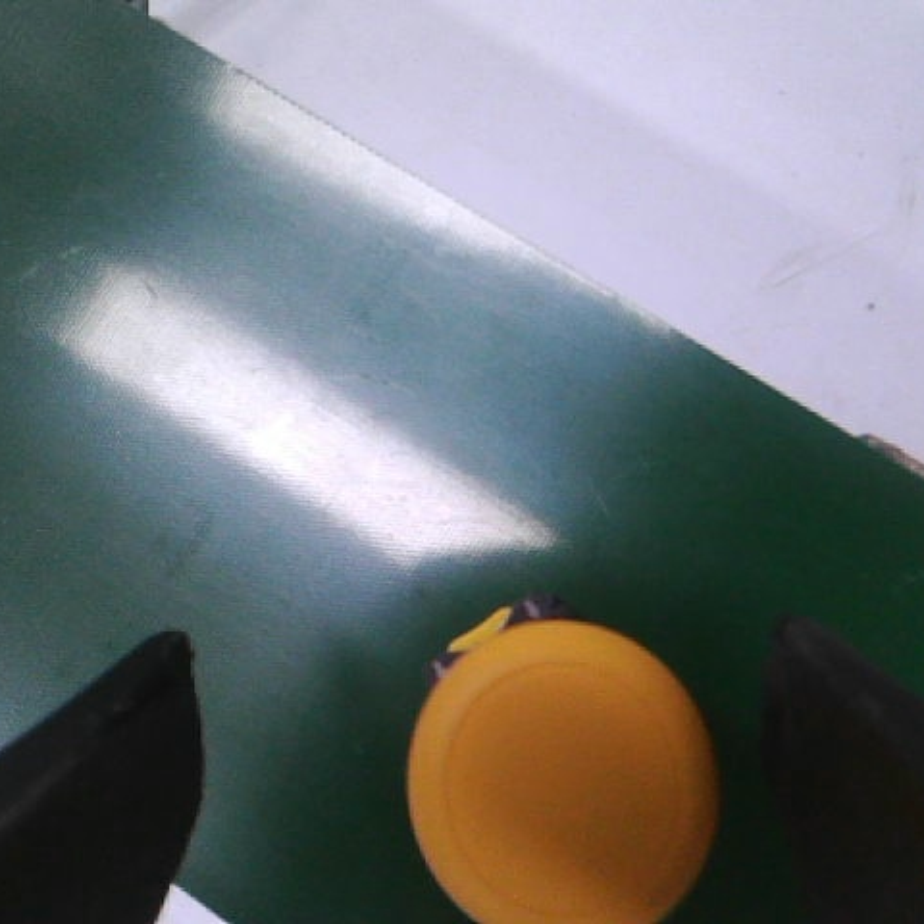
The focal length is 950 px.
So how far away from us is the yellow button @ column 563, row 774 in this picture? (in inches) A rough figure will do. Depth: 5 in.
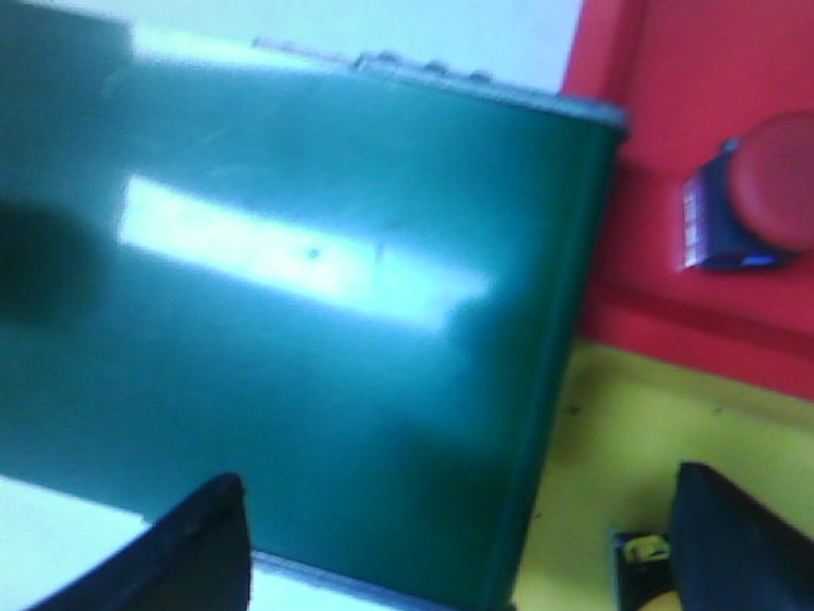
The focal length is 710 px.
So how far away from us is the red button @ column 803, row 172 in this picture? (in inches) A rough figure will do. Depth: 7 in.
